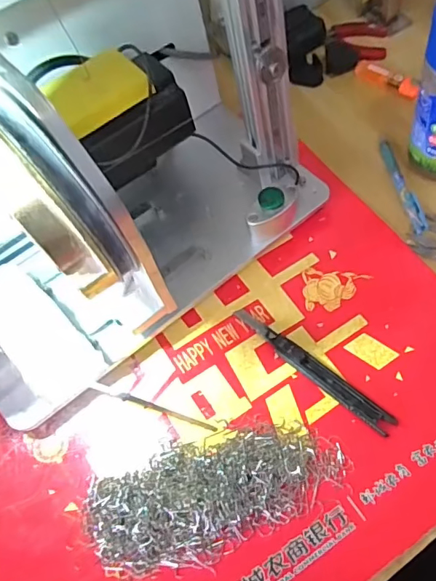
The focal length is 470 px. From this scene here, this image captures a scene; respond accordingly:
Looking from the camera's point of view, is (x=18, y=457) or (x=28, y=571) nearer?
(x=28, y=571)

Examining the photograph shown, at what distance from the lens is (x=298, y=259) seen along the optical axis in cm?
45.6

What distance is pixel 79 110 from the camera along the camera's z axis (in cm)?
40.5

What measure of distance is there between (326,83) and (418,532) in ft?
1.63

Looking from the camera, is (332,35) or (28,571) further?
(332,35)

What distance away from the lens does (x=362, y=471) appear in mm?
335

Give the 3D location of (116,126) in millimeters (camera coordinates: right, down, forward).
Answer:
(-69, -119, 417)

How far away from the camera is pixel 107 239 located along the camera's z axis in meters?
0.30

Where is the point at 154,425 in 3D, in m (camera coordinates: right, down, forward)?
(-0.049, 0.114, 0.392)

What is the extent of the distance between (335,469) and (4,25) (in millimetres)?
399

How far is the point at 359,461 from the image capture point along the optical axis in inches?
13.39

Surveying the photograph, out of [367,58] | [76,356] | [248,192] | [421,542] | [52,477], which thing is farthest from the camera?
[367,58]

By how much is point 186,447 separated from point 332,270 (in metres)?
0.21

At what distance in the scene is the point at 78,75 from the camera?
0.41 m

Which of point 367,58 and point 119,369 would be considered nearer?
point 119,369

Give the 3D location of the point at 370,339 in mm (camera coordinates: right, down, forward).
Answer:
(136, 44, 397)

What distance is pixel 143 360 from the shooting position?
0.43 meters

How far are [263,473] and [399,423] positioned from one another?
11.7 cm

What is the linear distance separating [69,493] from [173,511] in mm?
89

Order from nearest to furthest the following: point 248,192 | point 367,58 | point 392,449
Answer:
point 392,449, point 248,192, point 367,58

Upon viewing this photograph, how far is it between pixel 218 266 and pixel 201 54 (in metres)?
0.20

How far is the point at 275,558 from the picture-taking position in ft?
1.04

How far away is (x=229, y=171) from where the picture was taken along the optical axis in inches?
20.04
